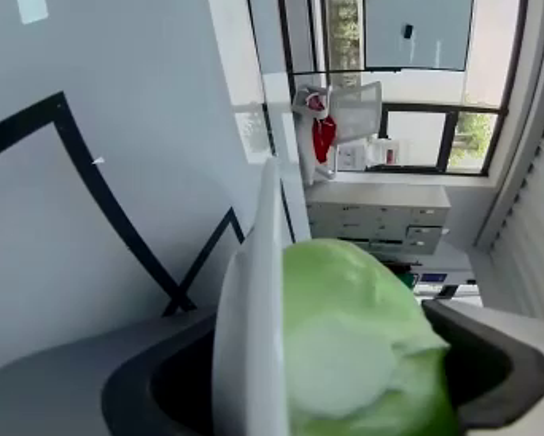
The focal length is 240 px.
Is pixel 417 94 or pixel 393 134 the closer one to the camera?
pixel 417 94

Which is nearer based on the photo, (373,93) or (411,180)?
(373,93)

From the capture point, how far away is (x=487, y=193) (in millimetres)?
2287

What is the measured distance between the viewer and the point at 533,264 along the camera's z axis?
5.555ft

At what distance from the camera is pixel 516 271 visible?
202.9 cm

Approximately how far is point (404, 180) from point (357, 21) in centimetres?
195.5

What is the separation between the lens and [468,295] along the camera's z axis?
3.814 metres

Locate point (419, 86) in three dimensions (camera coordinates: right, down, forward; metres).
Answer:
(1.527, -1.407, 2.014)

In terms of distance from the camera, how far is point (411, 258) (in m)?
3.073

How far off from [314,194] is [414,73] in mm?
1794

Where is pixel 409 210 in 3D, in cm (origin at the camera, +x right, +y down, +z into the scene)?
(151.2, -5.6, 237.9)

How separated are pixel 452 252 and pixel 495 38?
310.1 cm

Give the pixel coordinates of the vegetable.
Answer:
[365,397]

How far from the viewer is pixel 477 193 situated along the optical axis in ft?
7.683

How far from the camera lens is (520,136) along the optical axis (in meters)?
1.658

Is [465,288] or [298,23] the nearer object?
[298,23]

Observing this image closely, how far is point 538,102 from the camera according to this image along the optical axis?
1.280 meters

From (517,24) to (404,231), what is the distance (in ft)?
8.834
